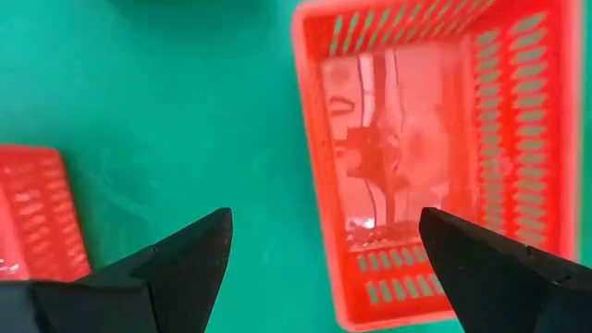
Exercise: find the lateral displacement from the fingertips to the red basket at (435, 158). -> For the red basket at (435, 158): 2.9 inches to the right.
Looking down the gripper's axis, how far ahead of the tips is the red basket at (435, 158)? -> 3.1 inches or so.
